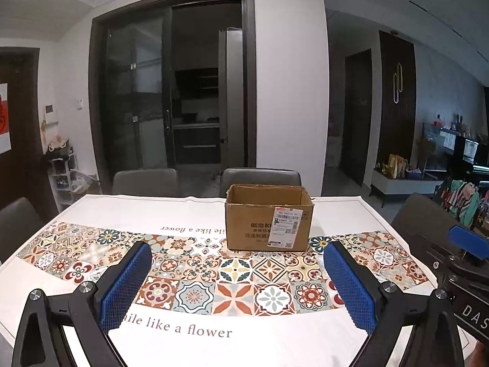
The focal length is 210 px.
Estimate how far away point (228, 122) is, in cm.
178.5
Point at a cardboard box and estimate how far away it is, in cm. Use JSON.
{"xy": [269, 217], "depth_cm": 53.4}
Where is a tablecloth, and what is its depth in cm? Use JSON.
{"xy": [206, 355], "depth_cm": 28.8}
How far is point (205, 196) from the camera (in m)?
2.553
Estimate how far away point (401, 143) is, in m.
2.220
